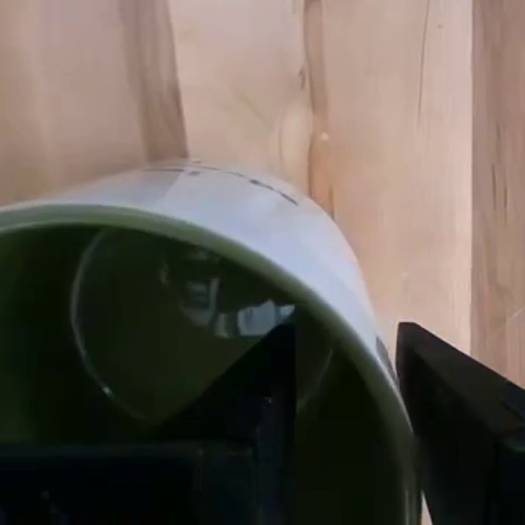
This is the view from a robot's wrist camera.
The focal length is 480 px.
Moving straight along its axis, the tool tip reaches the level of the olive-green mug at 120,305 after 3.8 centimeters.
The horizontal offset in the image from the tool tip to the olive-green mug at 120,305 is 6.8 centimeters left.
